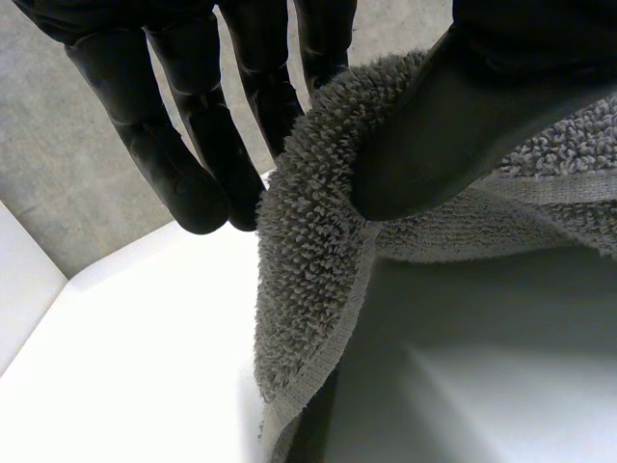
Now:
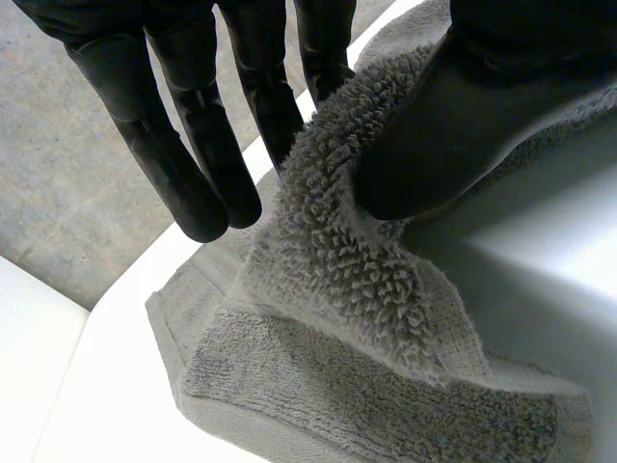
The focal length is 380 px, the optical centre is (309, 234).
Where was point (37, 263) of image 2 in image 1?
[35, 222]
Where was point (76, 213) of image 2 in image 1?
[86, 189]
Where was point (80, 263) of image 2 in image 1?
[74, 233]
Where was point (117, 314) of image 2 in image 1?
[93, 293]
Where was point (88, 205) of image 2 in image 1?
[99, 185]
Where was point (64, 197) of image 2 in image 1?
[80, 171]
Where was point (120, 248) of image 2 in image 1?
[115, 231]
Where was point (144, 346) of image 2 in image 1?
[110, 334]
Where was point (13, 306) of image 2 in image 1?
[3, 257]
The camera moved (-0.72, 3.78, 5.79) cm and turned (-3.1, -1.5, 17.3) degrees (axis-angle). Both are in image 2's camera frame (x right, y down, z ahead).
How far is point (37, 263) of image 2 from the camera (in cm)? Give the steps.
In image 1: (35, 222)
Lens distortion: small
With the camera's turn undone = (35, 222) rotated by (3.1, 1.5, -17.3) degrees = (56, 281)
Shift in x = 56 - 37 = 19 px
Pixels from centre = 56 - 309 = -253 px
Depth = (focal length * move right - pixels from centre * move ahead) / shift = (380 * (-0.72) - (-253) * 5.79) / 19 = (-273.6 - (-1464.87)) / 19 = 1191.27 / 19 = 62.7 cm
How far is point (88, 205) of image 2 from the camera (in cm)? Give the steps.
In image 1: (99, 185)
Lens distortion: small
With the camera's turn undone = (99, 185) rotated by (3.1, 1.5, -17.3) degrees = (103, 228)
Shift in y = 228 - 205 = 23 px
Pixels from centre = 228 - 234 = -6 px
Depth = (focal length * move down - pixels from centre * move ahead) / shift = (380 * 3.78 - (-6) * 5.79) / 23 = (1436.4 - (-34.74)) / 23 = 1471.14 / 23 = 64.0 cm
